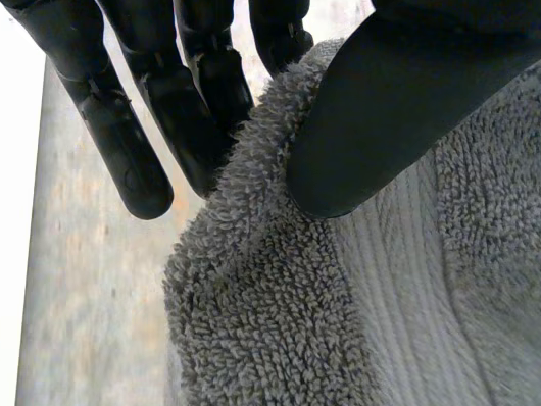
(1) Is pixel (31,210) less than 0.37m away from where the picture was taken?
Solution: Nope.
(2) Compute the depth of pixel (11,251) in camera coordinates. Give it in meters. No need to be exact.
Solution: 0.55
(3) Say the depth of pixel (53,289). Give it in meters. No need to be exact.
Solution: 0.56
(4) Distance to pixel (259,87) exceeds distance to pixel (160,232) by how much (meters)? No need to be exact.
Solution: 0.09
